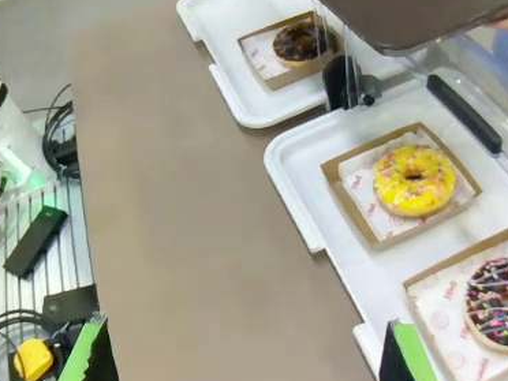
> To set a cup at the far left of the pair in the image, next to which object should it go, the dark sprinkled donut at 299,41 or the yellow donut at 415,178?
the dark sprinkled donut
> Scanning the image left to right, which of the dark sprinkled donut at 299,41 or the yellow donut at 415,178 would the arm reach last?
the yellow donut
